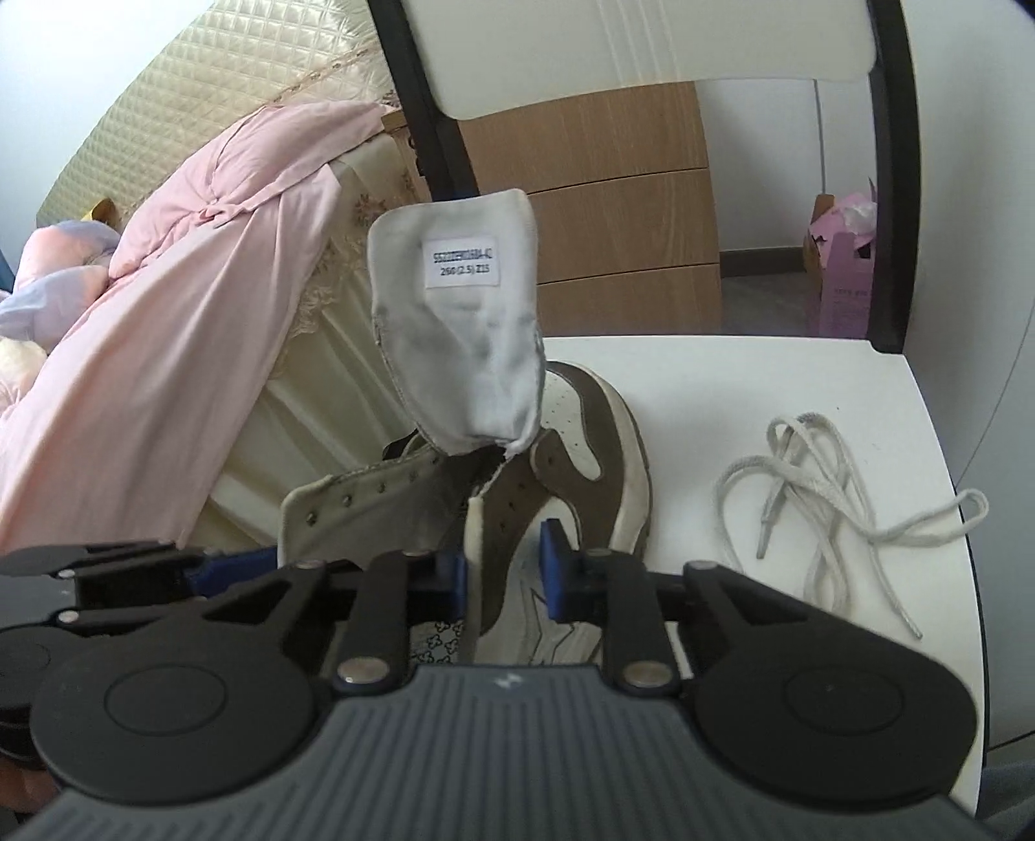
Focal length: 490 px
<question>If the robot grabbed at the view's centre and missed the pink cover located at <116, 445>, which way should the next attempt move, right or left?
A: right B: left</question>
<answer>B: left</answer>
<question>Viewed upside down, would the shoe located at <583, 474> look higher in the photo than the white tongue?
A: yes B: no</question>
<answer>A: yes</answer>
<question>If the camera turned toward the pink cover located at <116, 445> and badly overshot, from which edge of the view would the pink cover located at <116, 445> leave, left or right?
A: left B: right</question>
<answer>B: right</answer>
